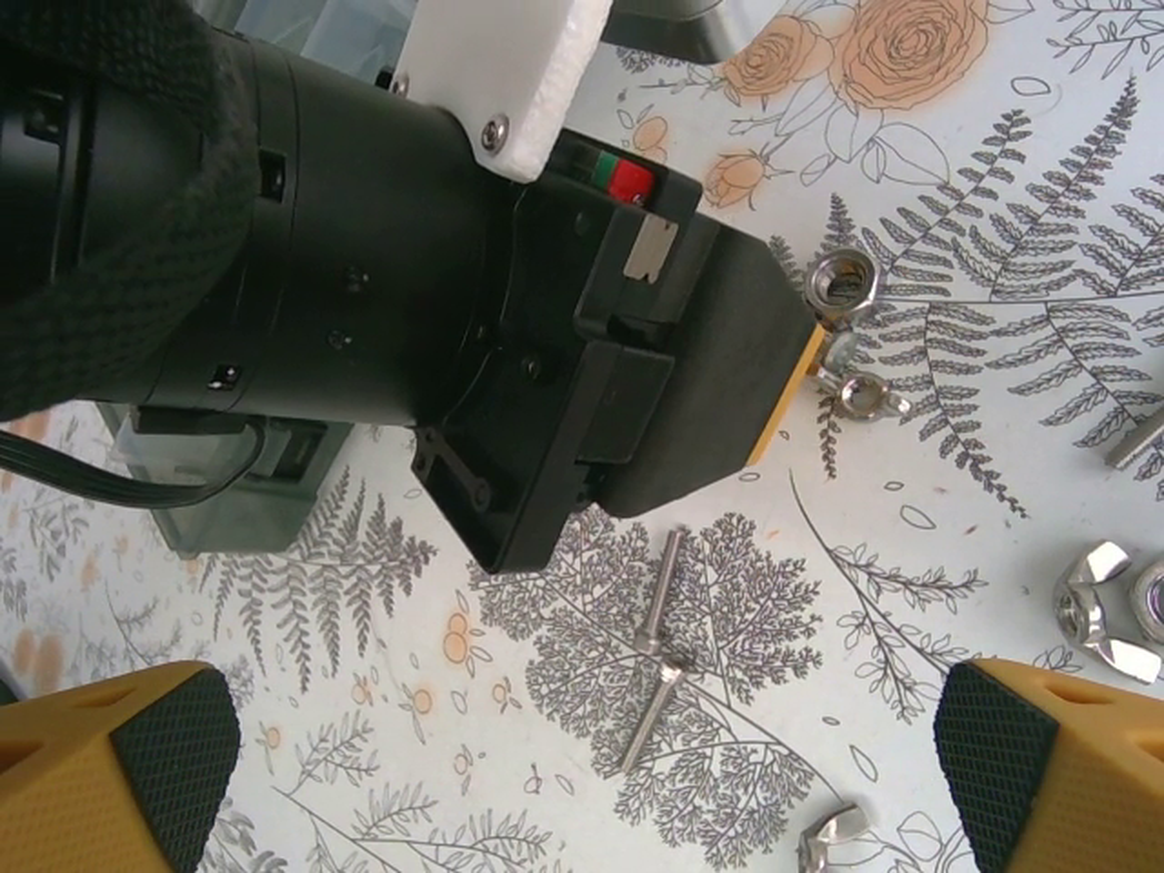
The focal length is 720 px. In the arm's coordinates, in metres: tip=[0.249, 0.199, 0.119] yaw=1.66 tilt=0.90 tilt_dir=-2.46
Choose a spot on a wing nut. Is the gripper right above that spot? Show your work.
Wing nut: pixel (817, 841)
Spot straight below the gripper: (833, 658)
Error right in the picture ~ -0.005 m
Error up in the picture ~ -0.040 m
Picture right, in the arm's axes = (cos(yaw), sin(yaw)) = (cos(1.66), sin(1.66)) = (-0.089, 0.996)
Picture up, in the arm's axes = (-sin(yaw), cos(yaw)) = (-0.996, -0.089)
Move = error right * picture right + error up * picture up = -0.005 * (-0.089, 0.996) + (-0.040) * (-0.996, -0.089) = (0.040, -0.001) m
New position = tip + move = (0.249, 0.199) + (0.040, -0.001) = (0.289, 0.198) m
Length of the move = sqrt(0.040**2 + (-0.001)**2) = 0.040 m
Lined up (within 0.02 m)? 0.040 >= 0.02, so no
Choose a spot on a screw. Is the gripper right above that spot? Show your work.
Screw: pixel (1137, 439)
Spot straight below the gripper: (833, 658)
Error right in the picture ~ 0.068 m
Error up in the picture ~ 0.045 m
Picture right, in the arm's axes = (cos(yaw), sin(yaw)) = (cos(1.66), sin(1.66)) = (-0.089, 0.996)
Picture up, in the arm's axes = (-sin(yaw), cos(yaw)) = (-0.996, -0.089)
Move = error right * picture right + error up * picture up = 0.068 * (-0.089, 0.996) + 0.045 * (-0.996, -0.089) = (-0.051, 0.064) m
New position = tip + move = (0.249, 0.199) + (-0.051, 0.064) = (0.198, 0.263) m
Length of the move = sqrt((-0.051)**2 + 0.064**2) = 0.082 m
Lined up (within 0.02 m)? 0.082 >= 0.02, so no
